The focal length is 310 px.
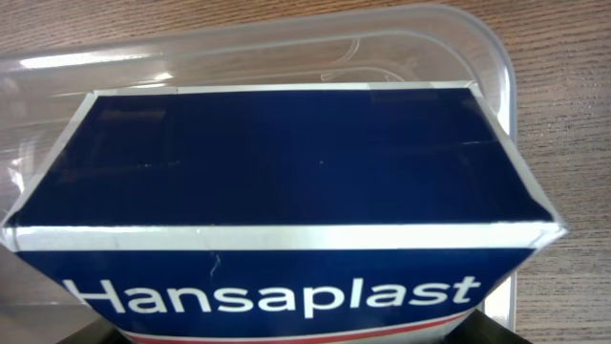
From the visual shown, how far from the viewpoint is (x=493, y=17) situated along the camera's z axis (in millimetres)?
150

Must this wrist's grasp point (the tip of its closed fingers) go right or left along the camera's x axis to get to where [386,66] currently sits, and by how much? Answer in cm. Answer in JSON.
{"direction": "right", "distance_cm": 4.3}

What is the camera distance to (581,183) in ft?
0.52

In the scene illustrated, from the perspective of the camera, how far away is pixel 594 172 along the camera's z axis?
6.20 inches

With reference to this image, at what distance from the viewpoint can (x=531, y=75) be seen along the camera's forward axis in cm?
15.3

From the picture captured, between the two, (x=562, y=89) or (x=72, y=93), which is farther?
(x=72, y=93)

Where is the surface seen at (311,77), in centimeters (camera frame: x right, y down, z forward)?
(0.5, -4.9, 16.3)

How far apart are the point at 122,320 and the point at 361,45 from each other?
0.15m

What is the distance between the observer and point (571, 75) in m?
0.15

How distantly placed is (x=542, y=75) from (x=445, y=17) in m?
0.06

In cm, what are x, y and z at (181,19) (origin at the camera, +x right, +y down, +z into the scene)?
(-6.4, -8.1, 16.4)

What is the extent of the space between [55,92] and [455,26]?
0.22 metres

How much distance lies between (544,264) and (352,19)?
0.17 metres

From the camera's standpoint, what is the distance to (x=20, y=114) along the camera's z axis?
0.18 meters

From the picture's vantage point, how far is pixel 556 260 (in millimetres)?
167

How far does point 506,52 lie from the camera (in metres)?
0.15

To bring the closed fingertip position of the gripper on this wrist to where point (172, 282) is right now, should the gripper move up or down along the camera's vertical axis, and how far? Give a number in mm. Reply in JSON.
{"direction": "up", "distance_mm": 17}

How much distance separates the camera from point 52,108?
17.8 centimetres

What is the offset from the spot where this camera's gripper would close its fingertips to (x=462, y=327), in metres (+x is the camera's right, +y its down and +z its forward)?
(0.033, -0.003, -0.032)

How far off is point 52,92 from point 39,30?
0.03m

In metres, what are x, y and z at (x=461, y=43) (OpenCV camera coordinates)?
(0.079, -0.064, 0.154)

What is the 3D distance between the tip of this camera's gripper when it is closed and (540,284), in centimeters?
15.4

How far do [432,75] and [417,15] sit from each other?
3.0cm

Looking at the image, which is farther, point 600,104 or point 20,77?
point 20,77
